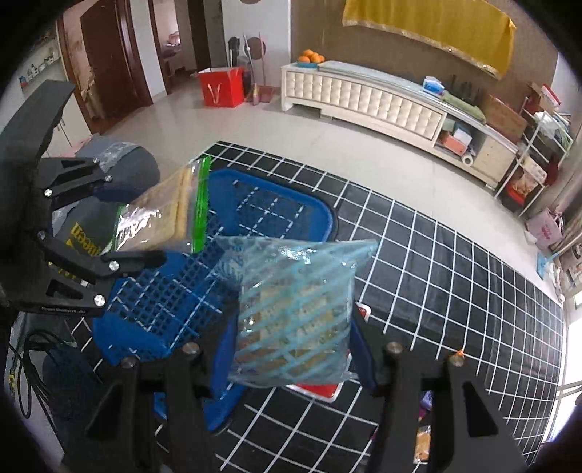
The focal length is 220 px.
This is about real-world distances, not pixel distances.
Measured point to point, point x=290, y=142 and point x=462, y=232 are 110 cm apart.
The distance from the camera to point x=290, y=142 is 124 cm.
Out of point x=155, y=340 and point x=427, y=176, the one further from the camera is point x=427, y=176.
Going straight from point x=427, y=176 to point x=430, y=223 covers 100 cm.
